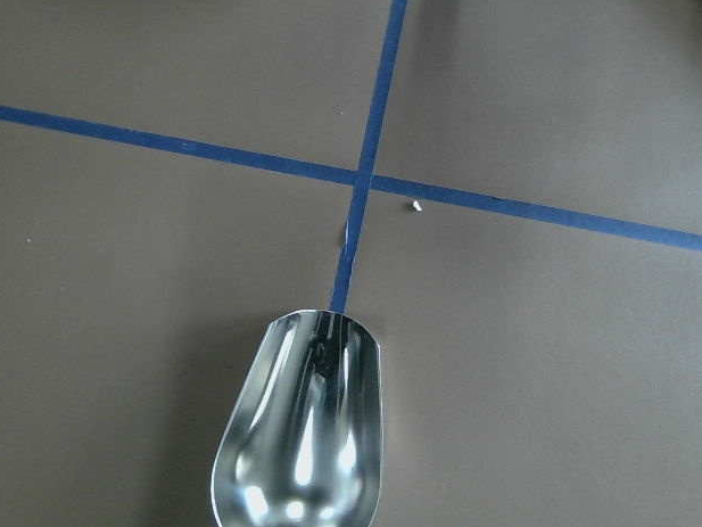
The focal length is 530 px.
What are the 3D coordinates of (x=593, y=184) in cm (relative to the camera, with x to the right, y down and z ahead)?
(15.8, -5.1, 34.2)

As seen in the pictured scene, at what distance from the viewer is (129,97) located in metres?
0.359

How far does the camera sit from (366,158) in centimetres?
34.9

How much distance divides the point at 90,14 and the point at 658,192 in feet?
1.317

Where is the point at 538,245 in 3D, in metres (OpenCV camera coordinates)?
(0.122, -0.012, 0.342)

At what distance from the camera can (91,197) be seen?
0.357 metres

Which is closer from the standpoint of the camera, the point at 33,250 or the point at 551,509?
the point at 551,509

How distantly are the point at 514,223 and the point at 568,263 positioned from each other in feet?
0.140

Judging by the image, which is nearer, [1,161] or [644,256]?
[644,256]

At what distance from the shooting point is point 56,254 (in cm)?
35.7

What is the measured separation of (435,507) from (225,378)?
15.8 cm

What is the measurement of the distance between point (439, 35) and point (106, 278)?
0.907ft

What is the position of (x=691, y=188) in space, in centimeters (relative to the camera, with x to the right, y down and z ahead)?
(22.0, -4.9, 33.9)

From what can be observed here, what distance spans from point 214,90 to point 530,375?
0.282 meters

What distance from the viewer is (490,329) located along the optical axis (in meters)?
0.341

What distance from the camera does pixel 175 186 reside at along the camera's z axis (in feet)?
1.164

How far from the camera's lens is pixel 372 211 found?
1.141 feet

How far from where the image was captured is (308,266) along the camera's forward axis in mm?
348

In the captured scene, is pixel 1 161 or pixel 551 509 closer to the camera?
pixel 551 509

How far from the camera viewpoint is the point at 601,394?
0.336 metres

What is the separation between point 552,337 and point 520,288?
0.122 feet
